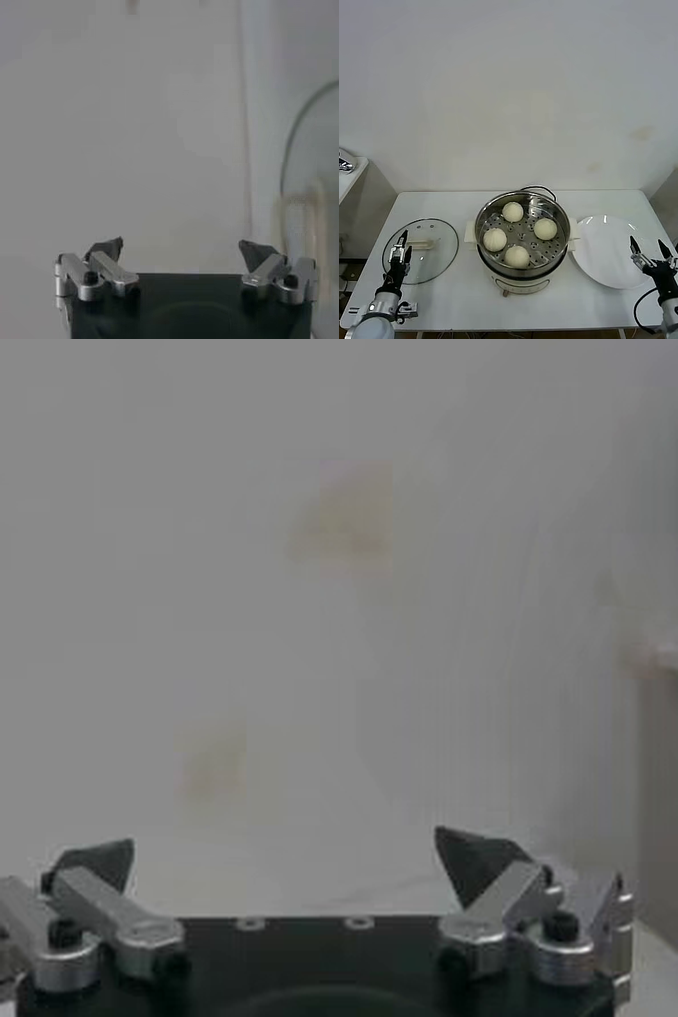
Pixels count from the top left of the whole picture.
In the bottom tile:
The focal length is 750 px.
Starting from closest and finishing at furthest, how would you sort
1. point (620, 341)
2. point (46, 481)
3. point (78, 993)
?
point (78, 993)
point (46, 481)
point (620, 341)

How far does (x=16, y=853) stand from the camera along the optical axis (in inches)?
24.44

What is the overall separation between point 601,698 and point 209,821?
36.2 cm

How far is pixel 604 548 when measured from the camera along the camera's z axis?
676 millimetres

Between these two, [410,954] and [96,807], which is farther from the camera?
[96,807]

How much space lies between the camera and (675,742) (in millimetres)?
710

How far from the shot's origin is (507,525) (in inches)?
25.89

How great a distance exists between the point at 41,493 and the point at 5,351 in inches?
4.49

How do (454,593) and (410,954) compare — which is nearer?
(410,954)

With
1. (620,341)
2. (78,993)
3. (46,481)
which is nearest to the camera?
(78,993)

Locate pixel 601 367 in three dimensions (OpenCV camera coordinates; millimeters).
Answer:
(217, -260, 654)

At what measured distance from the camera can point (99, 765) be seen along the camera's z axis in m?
0.62

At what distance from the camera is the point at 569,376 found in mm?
650

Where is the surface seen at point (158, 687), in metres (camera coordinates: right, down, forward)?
(-0.153, 0.008, 0.624)

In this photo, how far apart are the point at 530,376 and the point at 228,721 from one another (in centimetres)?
38.2

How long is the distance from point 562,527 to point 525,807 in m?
0.25

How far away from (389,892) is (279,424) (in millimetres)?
410

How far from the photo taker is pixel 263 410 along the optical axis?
60.9cm

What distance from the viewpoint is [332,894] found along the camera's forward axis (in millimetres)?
670

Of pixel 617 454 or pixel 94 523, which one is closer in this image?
pixel 94 523

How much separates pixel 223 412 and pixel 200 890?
1.327 ft

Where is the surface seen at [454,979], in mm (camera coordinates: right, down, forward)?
(22, 58, 149)

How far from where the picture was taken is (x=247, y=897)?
65.7 cm
